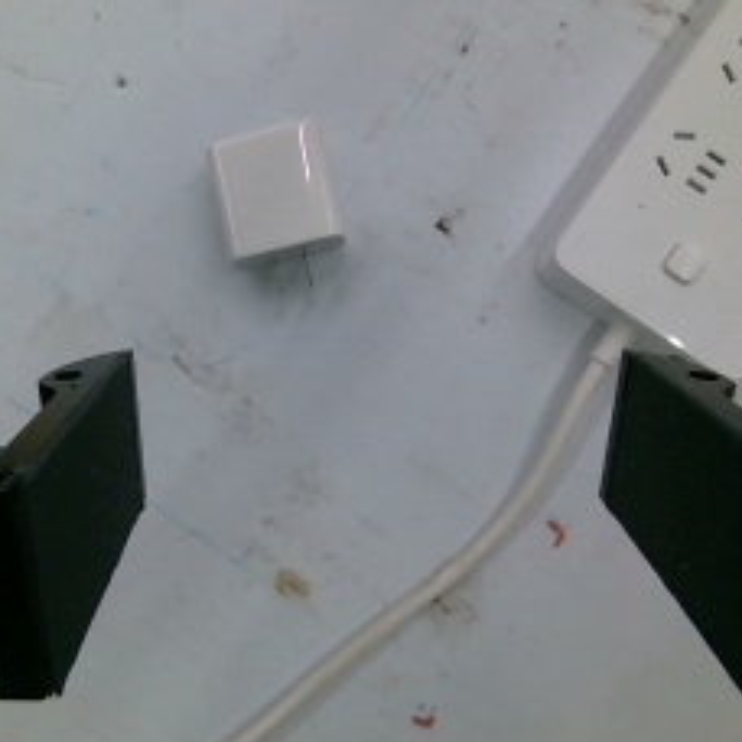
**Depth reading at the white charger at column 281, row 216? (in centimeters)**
27.9

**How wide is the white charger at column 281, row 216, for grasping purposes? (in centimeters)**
4.3

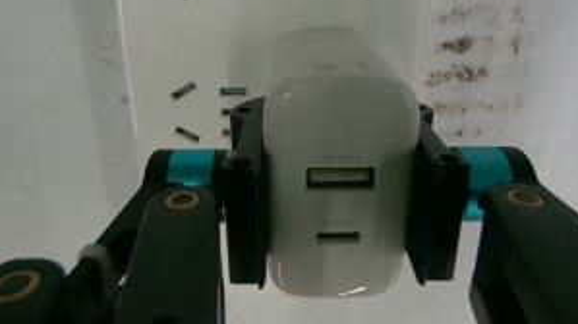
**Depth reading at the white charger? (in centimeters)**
8.0

